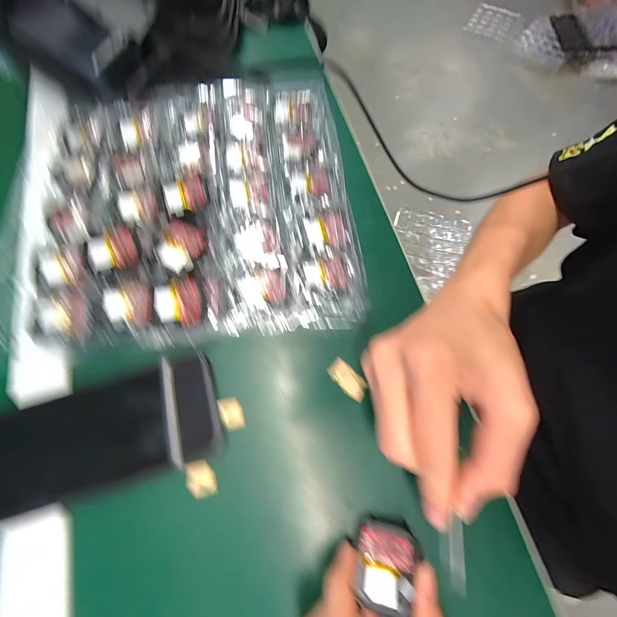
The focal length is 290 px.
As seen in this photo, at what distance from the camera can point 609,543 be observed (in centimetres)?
27.1

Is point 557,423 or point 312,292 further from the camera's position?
point 557,423

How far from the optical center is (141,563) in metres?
0.19

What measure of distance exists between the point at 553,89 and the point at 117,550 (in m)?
1.79

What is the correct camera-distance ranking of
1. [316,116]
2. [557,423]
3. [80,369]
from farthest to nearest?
[557,423] > [316,116] > [80,369]

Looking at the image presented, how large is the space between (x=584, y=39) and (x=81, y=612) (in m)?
2.10

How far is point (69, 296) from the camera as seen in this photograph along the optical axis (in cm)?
22.8

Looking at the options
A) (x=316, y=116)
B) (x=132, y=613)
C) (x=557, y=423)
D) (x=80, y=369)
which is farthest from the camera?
(x=557, y=423)

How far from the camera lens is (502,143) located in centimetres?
116.6

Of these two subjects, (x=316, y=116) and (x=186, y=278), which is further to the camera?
(x=316, y=116)

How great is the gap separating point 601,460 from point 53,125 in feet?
2.18

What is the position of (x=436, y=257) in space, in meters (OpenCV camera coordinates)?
(0.455, -0.180, 1.029)

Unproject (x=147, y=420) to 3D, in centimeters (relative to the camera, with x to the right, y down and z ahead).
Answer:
(-11.4, 7.9, 20.5)

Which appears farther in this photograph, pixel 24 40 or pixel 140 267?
pixel 24 40

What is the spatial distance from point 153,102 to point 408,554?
0.44 m

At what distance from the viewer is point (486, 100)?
3.618 feet

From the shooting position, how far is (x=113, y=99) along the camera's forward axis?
0.30 metres

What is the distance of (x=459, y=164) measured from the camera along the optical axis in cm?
119.6

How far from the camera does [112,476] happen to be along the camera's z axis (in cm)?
19.4

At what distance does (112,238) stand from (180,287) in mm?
76

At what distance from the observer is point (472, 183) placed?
1235 millimetres

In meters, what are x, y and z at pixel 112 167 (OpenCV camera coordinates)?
(-0.189, -0.136, 0.280)

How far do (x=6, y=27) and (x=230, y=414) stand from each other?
0.46 meters
